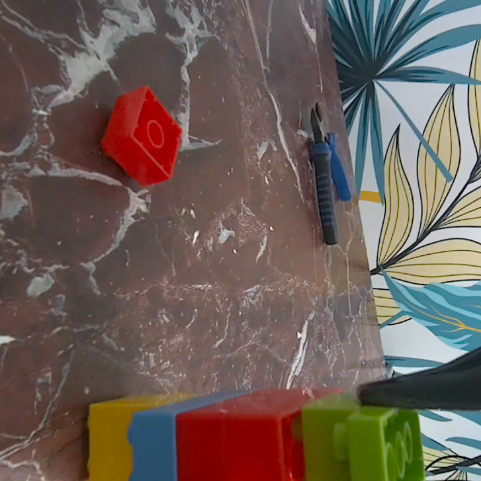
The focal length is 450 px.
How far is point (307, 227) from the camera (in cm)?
48.2
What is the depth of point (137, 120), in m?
0.216
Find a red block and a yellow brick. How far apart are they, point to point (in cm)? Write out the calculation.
Red block: at (145, 133), depth: about 21.8 cm
Yellow brick: at (109, 415), depth: about 18.2 cm
Offset across the image: about 11.7 cm
Depth offset = 21.8 - 18.2 = 3.6 cm
Straight-line distance = sqrt(offset across the image^2 + depth offset^2) = sqrt(11.7^2 + 3.6^2) = 12.2 cm
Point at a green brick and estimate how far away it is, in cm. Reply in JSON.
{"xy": [365, 470], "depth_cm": 11.9}
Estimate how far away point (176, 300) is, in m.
0.259
